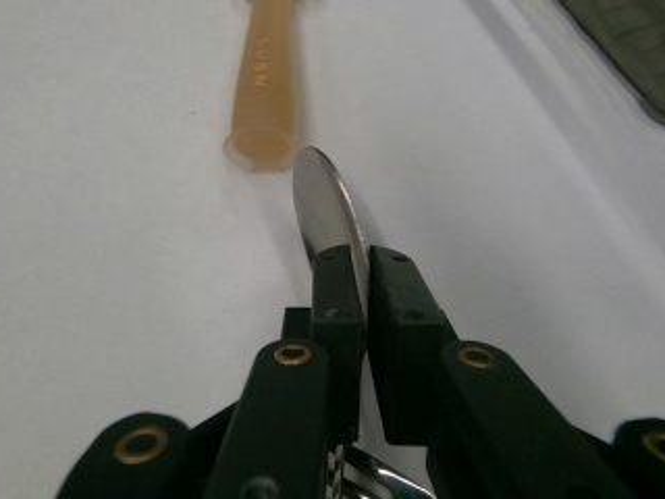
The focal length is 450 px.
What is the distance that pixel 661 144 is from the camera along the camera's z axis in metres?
0.144

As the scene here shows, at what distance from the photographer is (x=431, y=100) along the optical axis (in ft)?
0.483

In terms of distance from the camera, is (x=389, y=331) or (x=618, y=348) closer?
(x=389, y=331)

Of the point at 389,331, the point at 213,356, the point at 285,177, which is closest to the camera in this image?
the point at 389,331

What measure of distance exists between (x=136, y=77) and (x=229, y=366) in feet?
0.331

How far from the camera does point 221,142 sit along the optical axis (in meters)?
0.138

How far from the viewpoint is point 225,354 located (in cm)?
11.4

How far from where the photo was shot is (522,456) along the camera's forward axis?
5.0cm

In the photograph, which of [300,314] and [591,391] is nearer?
[300,314]

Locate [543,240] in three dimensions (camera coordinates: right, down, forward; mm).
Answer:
(59, -3, 130)

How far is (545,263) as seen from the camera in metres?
0.127

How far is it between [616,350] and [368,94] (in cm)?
10.2

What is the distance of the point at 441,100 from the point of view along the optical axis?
147 millimetres

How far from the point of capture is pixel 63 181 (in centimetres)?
13.1

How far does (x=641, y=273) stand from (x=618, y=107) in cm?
5.7

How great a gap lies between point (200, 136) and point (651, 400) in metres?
0.142

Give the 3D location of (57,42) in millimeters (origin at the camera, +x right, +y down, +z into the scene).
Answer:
(-95, -71, 151)

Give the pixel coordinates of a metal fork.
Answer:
(331, 208)
